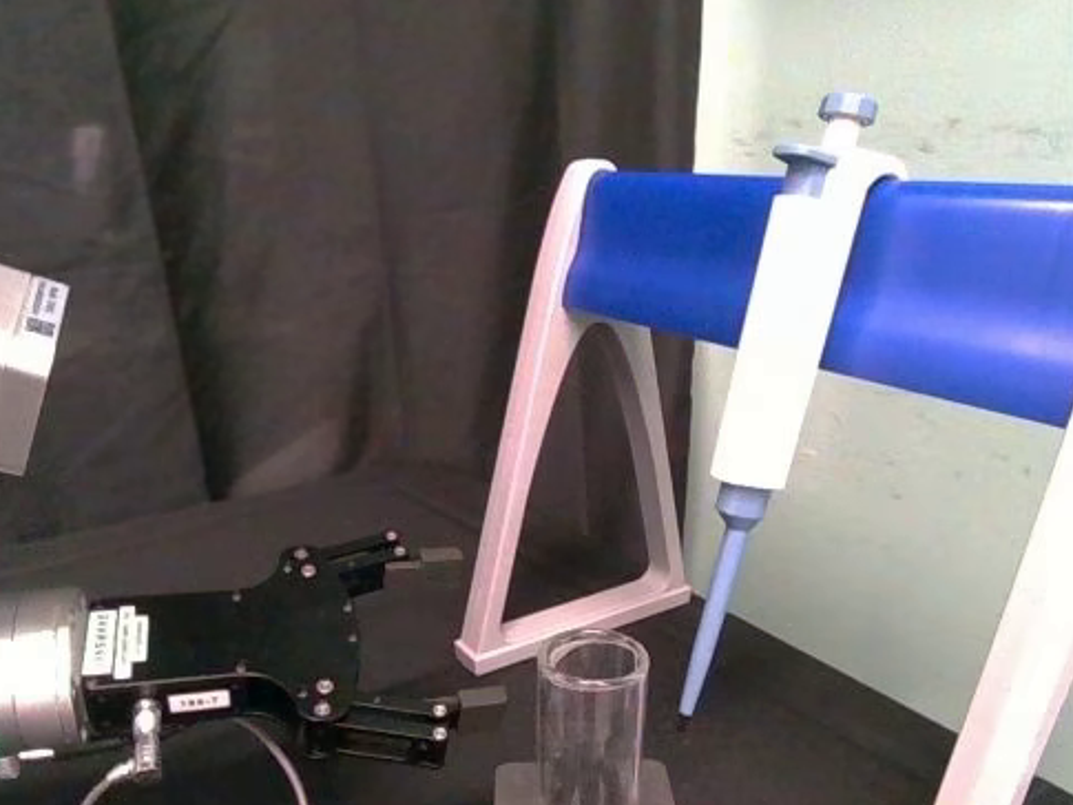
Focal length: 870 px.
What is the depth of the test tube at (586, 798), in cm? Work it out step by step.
Physical size ≈ 1.5 cm
Opposite edges: (543, 798), (636, 798)
Apparent size = 636 - 543 = 93 px
Distance from the camera = focal length · physical size / apparent size = 870 · 1.5 / 93 = 14.0 cm
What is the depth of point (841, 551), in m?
0.84
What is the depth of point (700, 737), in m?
0.46
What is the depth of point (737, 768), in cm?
43.7
